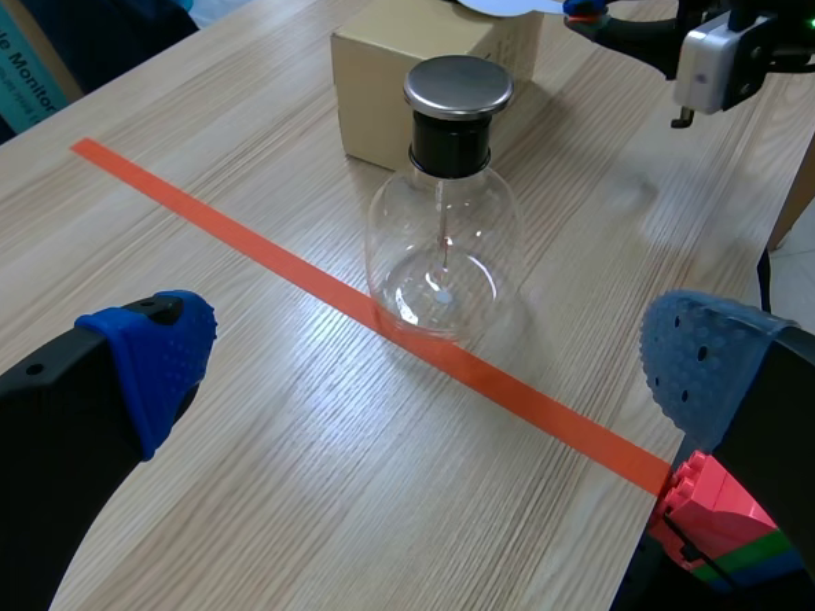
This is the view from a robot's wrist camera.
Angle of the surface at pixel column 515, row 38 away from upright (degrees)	2
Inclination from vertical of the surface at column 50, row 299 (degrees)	90
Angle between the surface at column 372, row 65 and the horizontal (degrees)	89
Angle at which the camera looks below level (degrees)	54
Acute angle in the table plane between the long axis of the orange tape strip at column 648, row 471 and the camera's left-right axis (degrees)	35
